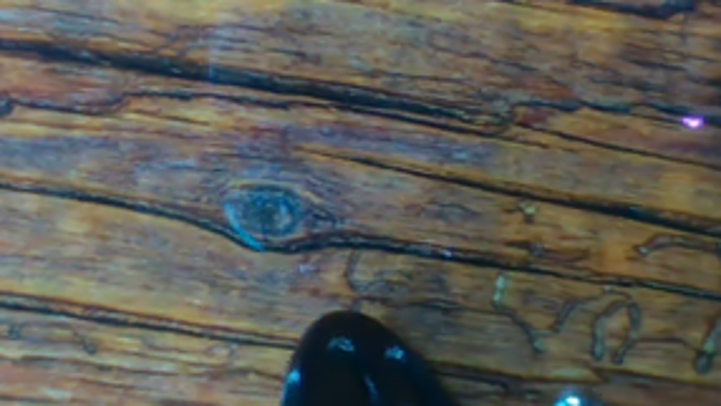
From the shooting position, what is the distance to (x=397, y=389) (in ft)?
1.178

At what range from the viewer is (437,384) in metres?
0.420

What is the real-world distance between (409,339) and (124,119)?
134 millimetres

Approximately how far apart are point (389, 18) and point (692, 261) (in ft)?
0.487

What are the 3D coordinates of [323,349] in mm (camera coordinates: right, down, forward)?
(-12, 49, 381)

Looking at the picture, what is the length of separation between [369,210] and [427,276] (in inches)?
1.33

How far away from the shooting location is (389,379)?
364 millimetres

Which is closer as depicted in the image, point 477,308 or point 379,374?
point 379,374

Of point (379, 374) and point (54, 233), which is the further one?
point (54, 233)

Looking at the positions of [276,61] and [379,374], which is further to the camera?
[276,61]

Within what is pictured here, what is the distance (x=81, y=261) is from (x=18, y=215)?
0.028m

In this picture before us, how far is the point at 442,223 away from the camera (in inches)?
16.75

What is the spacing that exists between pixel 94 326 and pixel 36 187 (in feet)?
0.182

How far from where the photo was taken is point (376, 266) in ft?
1.400

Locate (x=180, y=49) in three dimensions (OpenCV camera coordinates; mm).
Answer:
(-64, -55, 406)

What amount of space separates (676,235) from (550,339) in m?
0.062

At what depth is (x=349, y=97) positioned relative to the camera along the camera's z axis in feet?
1.358

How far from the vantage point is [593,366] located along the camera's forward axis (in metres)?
0.441

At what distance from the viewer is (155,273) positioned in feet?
1.381

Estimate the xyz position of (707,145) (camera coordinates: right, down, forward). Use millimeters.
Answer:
(130, -22, 427)

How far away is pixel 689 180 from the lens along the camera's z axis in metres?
0.429
